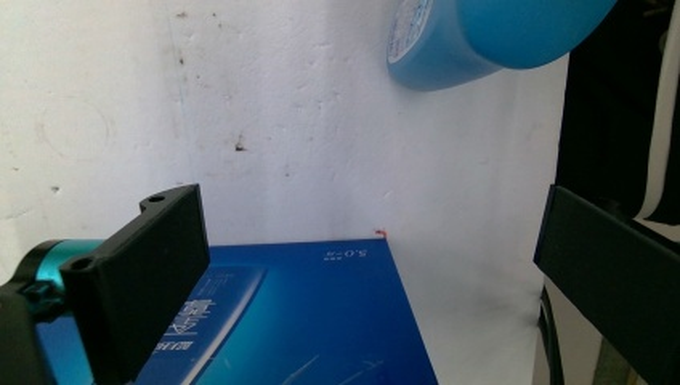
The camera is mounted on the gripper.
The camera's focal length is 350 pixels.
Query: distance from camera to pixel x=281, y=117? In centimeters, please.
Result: ~26.7 centimeters.
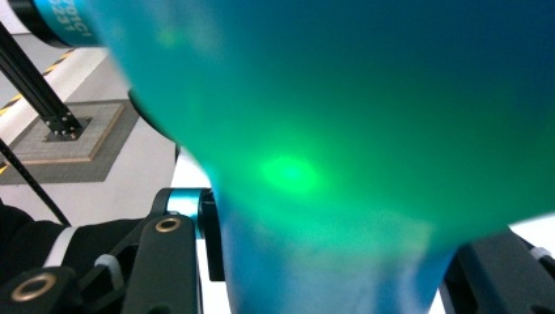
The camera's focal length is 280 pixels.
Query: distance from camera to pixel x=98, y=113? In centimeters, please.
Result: ~177.2 centimeters.
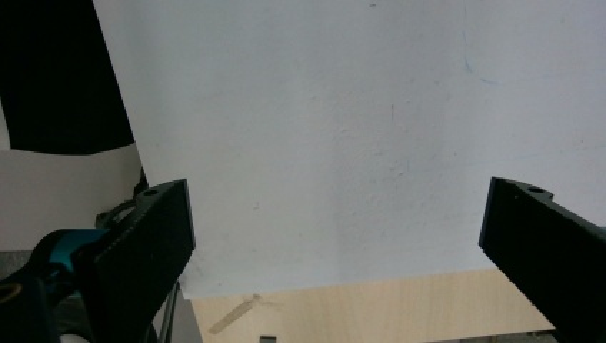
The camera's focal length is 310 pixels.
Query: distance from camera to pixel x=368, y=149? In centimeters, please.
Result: ~28.7 centimeters.
